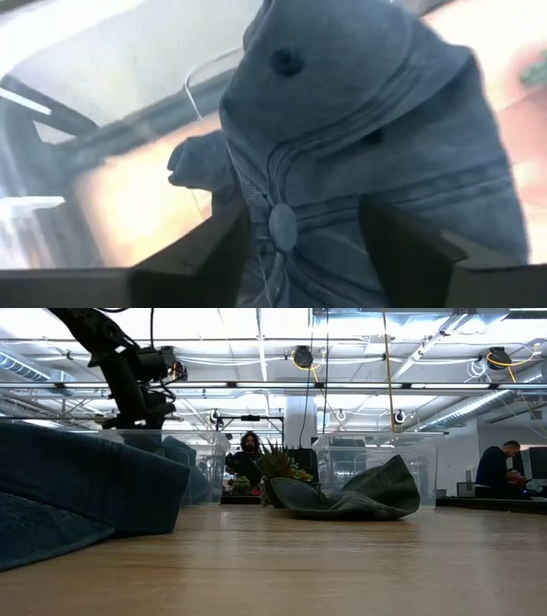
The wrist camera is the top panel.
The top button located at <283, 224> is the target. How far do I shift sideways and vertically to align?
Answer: left: 0.3 in and down: 0.2 in
